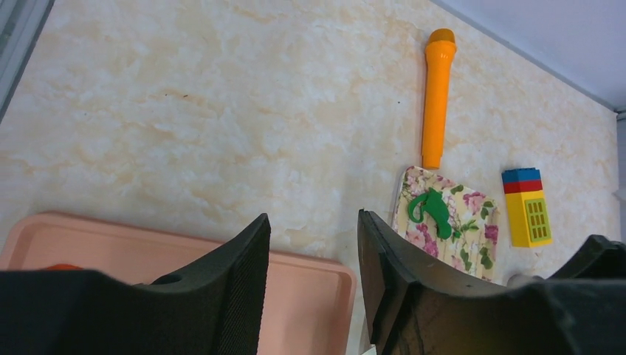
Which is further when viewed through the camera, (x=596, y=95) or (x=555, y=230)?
(x=596, y=95)

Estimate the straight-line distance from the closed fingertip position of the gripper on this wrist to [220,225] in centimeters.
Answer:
25.3

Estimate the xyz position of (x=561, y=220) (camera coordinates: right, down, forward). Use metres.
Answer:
(0.496, 0.088, 0.643)

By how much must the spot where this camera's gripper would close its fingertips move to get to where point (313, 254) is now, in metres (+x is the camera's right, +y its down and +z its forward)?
(-0.006, 0.081, 0.265)

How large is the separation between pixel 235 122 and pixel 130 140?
0.384 ft

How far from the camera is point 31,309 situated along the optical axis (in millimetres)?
31

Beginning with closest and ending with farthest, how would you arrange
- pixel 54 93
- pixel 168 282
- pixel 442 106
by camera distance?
pixel 168 282, pixel 54 93, pixel 442 106

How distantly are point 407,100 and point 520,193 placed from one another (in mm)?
263

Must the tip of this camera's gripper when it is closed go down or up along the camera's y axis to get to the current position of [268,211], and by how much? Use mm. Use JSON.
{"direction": "down", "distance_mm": 23}

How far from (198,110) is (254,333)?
32.7 centimetres

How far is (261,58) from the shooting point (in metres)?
0.423

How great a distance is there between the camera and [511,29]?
638 millimetres

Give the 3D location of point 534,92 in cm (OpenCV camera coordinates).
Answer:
(45.8, -17.9, 66.7)

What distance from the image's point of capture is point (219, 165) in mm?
381

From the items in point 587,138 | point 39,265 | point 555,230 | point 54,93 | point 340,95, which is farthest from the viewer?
point 587,138

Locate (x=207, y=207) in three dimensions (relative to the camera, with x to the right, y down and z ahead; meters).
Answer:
(-0.129, 0.035, 0.369)

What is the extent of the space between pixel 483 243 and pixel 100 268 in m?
0.543

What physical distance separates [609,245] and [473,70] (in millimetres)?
423

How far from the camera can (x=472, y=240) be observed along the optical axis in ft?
1.735

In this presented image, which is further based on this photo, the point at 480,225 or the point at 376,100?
the point at 480,225

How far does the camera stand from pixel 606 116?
0.779m

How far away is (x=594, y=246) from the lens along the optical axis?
0.271 metres

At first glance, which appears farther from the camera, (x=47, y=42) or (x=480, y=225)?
(x=480, y=225)

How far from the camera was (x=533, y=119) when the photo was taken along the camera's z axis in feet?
2.140

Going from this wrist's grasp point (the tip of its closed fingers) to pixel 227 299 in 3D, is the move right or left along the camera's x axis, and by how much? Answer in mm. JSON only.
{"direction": "left", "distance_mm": 20}

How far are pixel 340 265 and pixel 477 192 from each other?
294 mm

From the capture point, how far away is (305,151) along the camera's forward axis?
1.412ft
